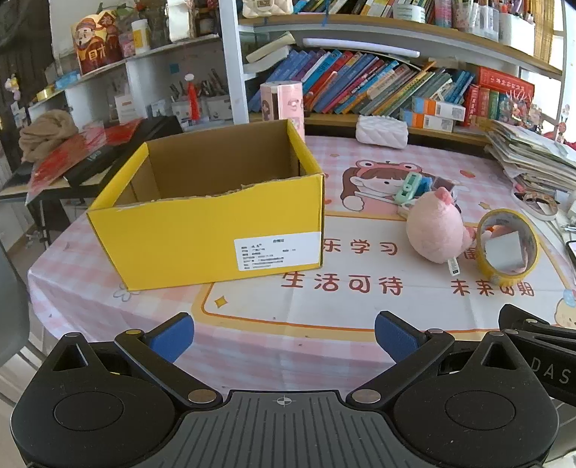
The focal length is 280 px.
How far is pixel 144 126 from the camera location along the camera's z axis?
2.415 ft

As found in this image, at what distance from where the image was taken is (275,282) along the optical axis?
304 mm

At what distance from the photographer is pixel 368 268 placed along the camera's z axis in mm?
311

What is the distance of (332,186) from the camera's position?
0.469m

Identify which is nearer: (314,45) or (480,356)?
(480,356)

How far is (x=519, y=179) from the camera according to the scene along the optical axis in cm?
46.2

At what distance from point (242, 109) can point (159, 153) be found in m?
0.350

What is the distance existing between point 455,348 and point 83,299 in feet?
1.312

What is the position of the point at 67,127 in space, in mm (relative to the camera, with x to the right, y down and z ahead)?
(-893, -449, 816)

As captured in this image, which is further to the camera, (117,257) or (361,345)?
(117,257)

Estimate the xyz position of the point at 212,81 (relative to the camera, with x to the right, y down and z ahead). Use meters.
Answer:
(-0.258, -0.525, 0.838)

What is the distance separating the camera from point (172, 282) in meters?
0.296

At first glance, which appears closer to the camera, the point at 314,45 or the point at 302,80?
the point at 314,45

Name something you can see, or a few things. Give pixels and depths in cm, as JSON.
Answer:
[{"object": "yellow box", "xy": [208, 228], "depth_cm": 26.1}]

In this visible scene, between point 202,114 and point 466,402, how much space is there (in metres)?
1.007

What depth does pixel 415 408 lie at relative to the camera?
1.98 inches

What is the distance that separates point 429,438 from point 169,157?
1.595ft

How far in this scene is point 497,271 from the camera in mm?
246
